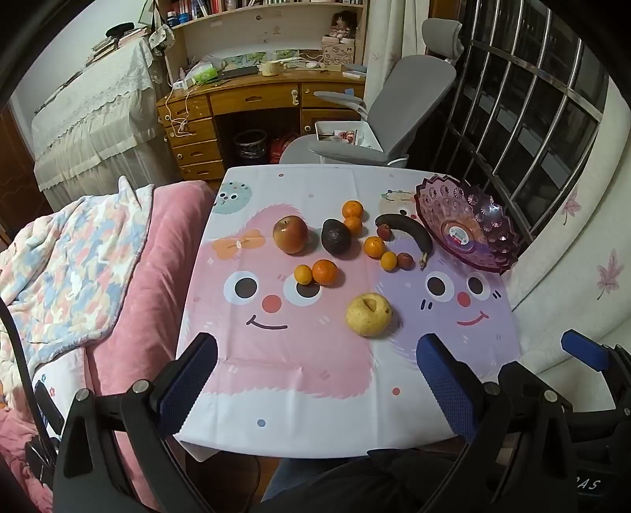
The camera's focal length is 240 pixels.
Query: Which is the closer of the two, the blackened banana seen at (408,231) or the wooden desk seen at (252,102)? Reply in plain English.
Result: The blackened banana is closest.
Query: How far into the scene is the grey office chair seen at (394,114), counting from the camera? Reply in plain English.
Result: Estimated at 0.710 meters.
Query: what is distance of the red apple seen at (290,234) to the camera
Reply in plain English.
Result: Roughly 0.424 meters.
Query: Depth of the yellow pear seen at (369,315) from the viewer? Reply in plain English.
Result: Roughly 0.342 meters.
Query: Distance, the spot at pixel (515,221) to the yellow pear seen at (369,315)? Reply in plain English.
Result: Somewhere around 0.522 meters.
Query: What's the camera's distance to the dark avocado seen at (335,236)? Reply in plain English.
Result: Looks like 0.421 meters.
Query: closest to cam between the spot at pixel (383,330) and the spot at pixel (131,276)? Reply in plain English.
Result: Should be the spot at pixel (383,330).
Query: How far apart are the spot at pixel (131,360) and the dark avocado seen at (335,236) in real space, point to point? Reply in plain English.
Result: approx 0.577 meters
